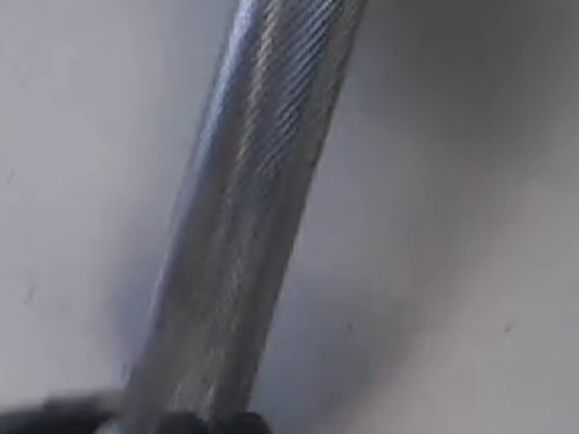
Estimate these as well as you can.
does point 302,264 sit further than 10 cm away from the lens Yes.
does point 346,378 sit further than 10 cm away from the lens Yes.
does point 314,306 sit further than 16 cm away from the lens Yes.
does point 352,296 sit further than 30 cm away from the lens No.
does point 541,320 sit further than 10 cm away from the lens Yes.
